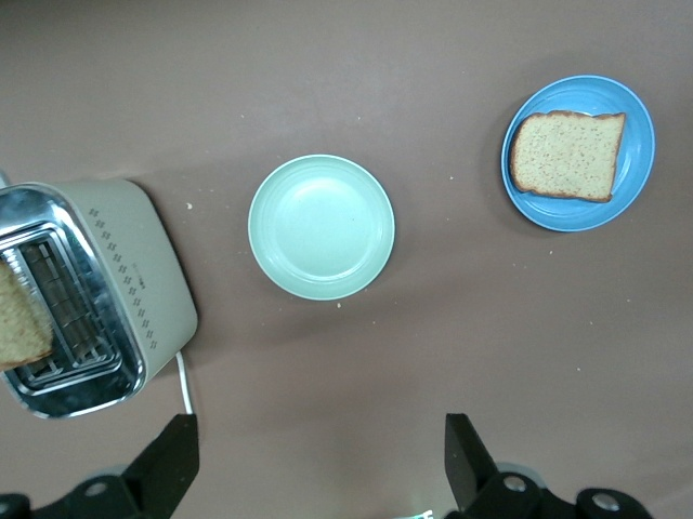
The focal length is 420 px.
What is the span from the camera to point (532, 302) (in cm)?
61.2

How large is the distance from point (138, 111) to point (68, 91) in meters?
0.093

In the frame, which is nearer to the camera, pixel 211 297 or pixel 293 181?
pixel 293 181

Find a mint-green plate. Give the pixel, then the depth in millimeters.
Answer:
(322, 226), 584 millimeters

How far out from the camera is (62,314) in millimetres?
442

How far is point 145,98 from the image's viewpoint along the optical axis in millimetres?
554

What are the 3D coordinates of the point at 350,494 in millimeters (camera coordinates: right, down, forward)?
(0, 384, 693)

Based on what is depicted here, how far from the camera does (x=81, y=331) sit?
1.462ft

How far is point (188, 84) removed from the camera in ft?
1.803

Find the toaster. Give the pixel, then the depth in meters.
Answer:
(142, 281), 0.487 meters

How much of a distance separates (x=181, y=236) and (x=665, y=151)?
2.217 ft

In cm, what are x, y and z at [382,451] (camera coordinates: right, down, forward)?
(5.3, 30.2, 67.2)

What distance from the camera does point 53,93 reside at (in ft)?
1.814

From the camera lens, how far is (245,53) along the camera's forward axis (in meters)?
0.540

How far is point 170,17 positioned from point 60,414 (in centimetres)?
49.6

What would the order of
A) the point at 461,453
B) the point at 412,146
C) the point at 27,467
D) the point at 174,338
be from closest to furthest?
the point at 461,453
the point at 174,338
the point at 412,146
the point at 27,467

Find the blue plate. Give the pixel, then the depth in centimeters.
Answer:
(641, 151), 54.1 centimeters

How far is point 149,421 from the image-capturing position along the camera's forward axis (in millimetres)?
663

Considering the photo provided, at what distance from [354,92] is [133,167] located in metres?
0.319

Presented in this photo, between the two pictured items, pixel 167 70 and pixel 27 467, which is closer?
pixel 167 70
